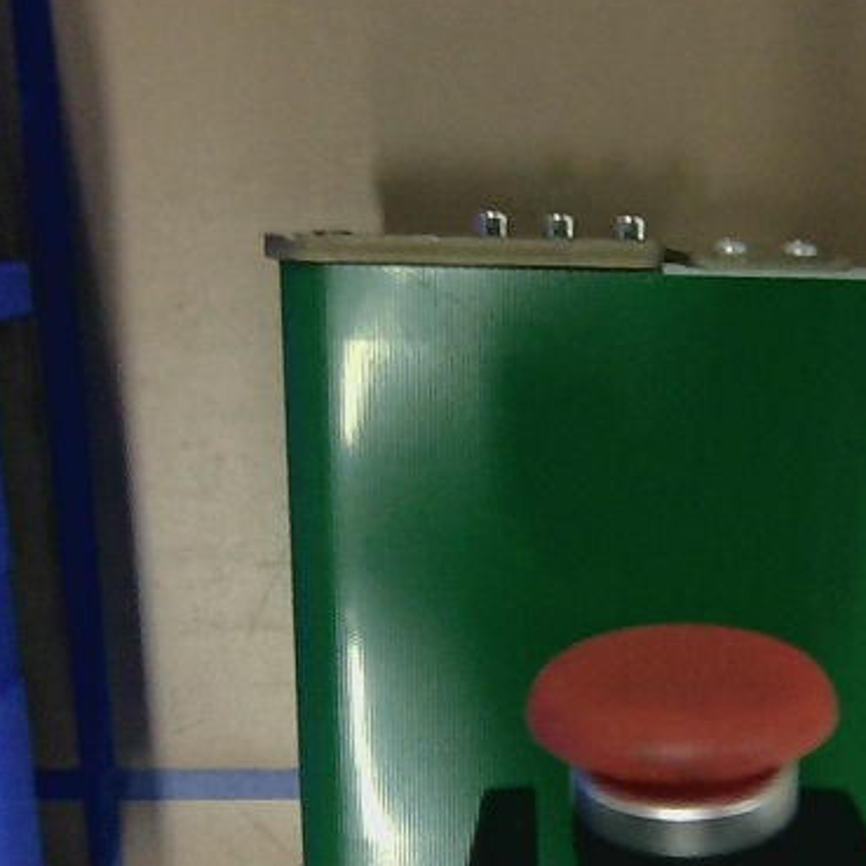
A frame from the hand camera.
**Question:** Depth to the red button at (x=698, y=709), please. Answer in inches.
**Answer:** around 5.7 inches

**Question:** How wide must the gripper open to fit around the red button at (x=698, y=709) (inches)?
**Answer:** around 1.7 inches

